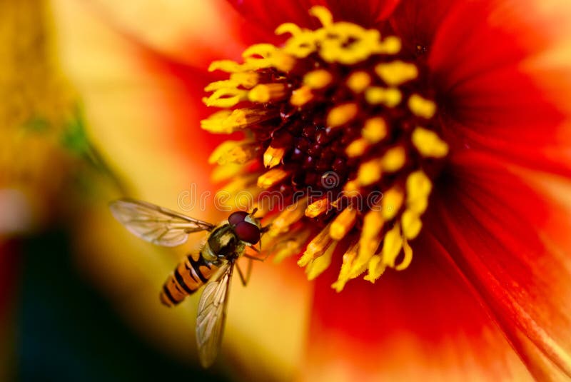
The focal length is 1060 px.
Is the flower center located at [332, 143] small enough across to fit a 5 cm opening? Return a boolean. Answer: True
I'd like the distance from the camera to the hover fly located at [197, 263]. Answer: 8.9 cm
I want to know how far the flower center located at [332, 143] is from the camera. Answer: 8.0 cm
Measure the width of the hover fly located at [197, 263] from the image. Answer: 1.3 cm
